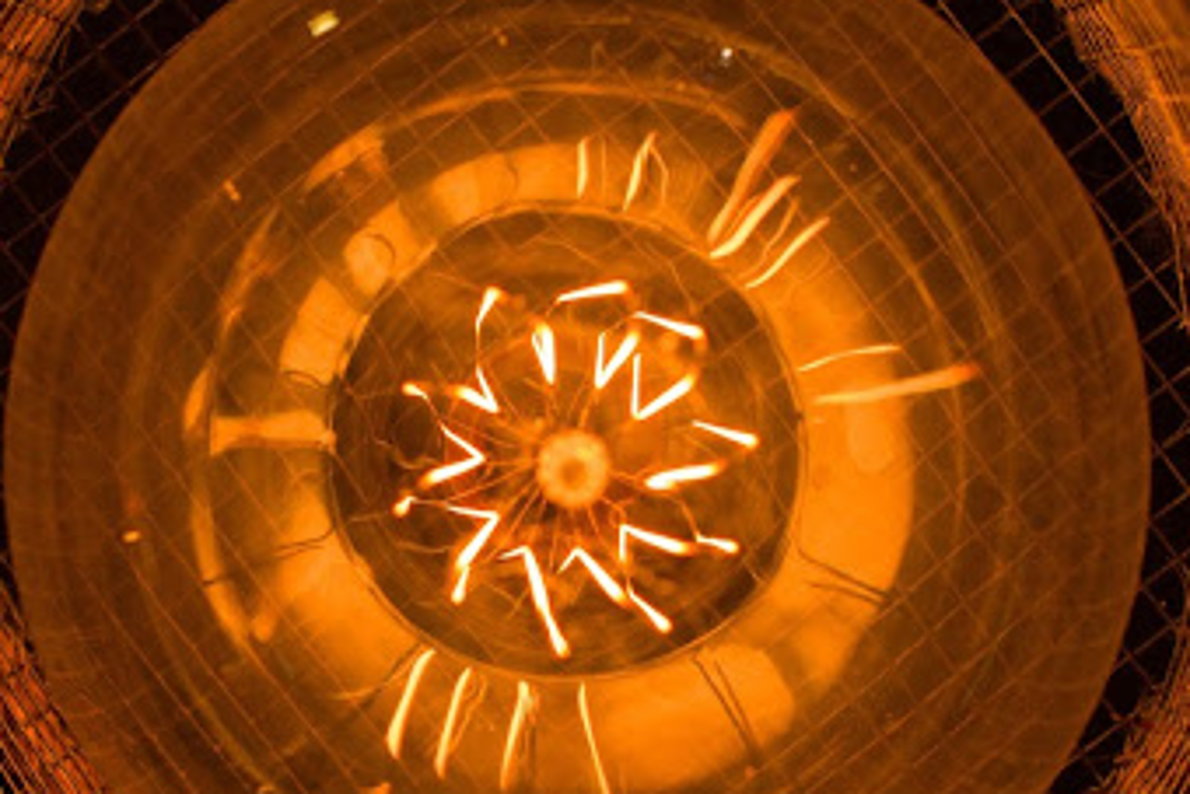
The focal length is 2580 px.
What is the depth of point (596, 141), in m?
0.230
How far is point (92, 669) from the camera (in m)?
0.221
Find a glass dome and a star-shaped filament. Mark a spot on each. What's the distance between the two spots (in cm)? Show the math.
Glass dome: pixel (575, 459), depth: about 22.8 cm
Star-shaped filament: pixel (575, 459), depth: about 22.8 cm
Gap in the image plane: about 0.0 cm
Depth gap = 22.8 - 22.8 = 0.0 cm
Straight-line distance = sqrt(gap in the image plane^2 + depth gap^2) = sqrt(0.0^2 + 0.0^2) = 0.0 cm
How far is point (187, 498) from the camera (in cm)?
22.5
